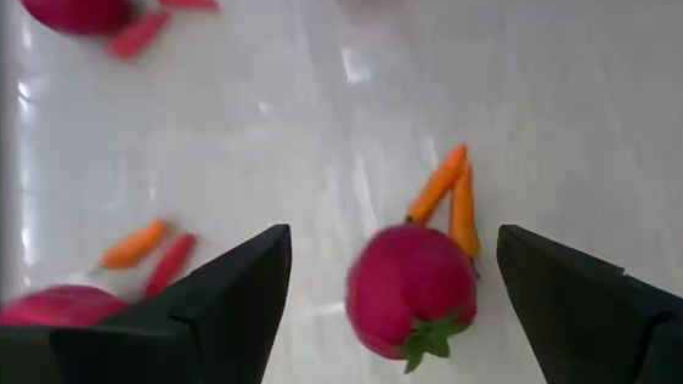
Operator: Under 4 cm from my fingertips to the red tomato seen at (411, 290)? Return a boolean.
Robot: False
